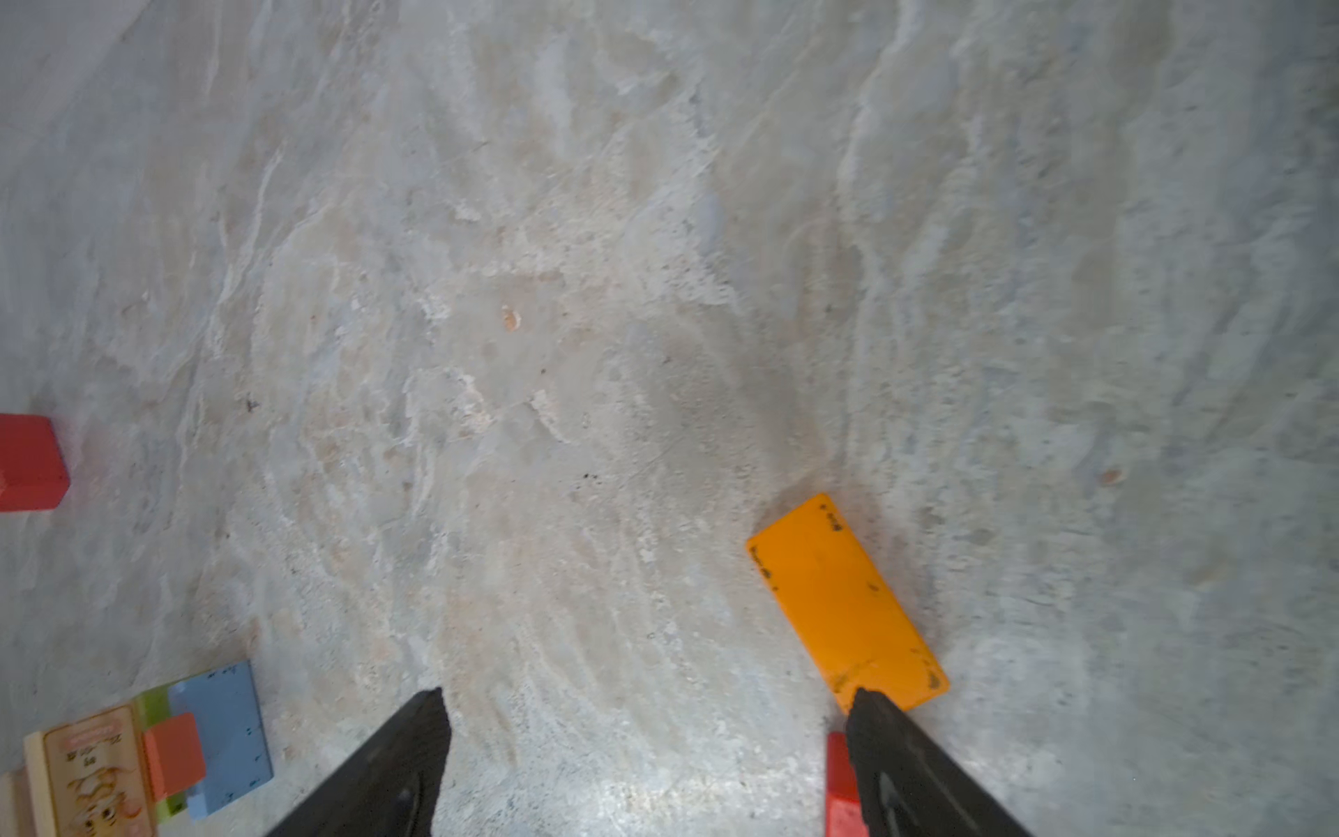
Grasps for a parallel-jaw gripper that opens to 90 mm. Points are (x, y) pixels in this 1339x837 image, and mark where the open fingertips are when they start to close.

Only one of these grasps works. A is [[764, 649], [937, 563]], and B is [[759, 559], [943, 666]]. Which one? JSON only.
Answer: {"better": "A", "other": "finger_hits_object"}

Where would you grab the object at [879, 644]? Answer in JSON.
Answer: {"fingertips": [[768, 638], [918, 554]]}

